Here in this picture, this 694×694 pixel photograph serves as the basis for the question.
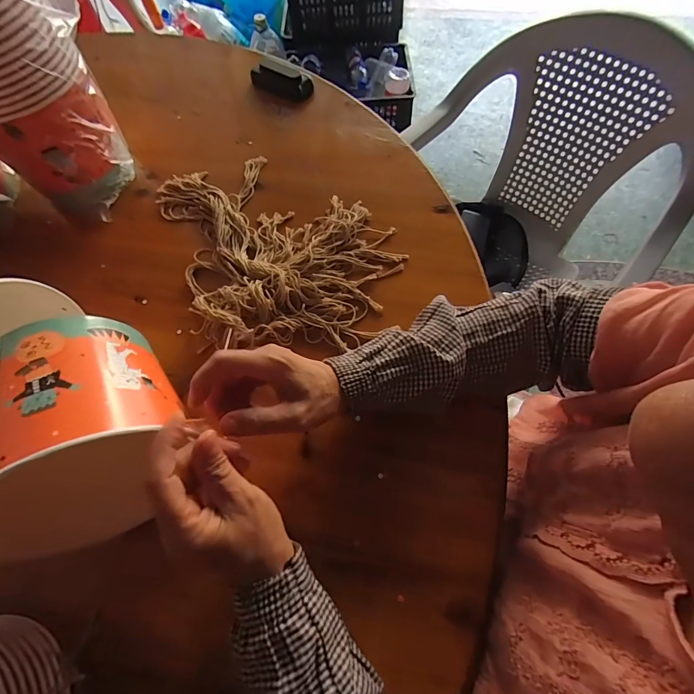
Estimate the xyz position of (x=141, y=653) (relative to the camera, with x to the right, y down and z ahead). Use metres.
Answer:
(-0.170, 0.254, 0.306)

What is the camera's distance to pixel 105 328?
0.317 meters

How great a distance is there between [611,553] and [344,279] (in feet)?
1.140

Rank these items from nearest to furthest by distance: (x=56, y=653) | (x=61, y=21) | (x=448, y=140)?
(x=56, y=653) → (x=61, y=21) → (x=448, y=140)

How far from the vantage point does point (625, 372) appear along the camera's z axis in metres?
0.274

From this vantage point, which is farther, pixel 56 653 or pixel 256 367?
pixel 56 653

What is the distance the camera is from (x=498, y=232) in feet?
3.012

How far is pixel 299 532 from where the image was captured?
34.2 cm

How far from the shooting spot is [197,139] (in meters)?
0.568

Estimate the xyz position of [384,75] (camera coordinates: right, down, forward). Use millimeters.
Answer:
(136, -983, 1344)

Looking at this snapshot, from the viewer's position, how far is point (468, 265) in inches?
17.65

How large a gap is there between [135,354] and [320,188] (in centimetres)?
34.2

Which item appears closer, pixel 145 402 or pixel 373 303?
pixel 145 402

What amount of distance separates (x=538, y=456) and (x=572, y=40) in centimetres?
79.9

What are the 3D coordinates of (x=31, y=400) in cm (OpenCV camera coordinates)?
(-20.9, 3.6, 24.6)

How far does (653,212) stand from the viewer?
1389mm

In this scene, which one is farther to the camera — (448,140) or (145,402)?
(448,140)

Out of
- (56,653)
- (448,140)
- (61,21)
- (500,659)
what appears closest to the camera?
(500,659)

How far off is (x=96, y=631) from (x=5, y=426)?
0.664 ft

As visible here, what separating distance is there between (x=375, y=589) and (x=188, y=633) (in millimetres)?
164

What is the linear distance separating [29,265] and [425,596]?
0.591 metres

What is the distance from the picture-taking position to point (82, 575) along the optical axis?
1.106 feet

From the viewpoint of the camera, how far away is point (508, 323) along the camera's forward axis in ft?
1.108
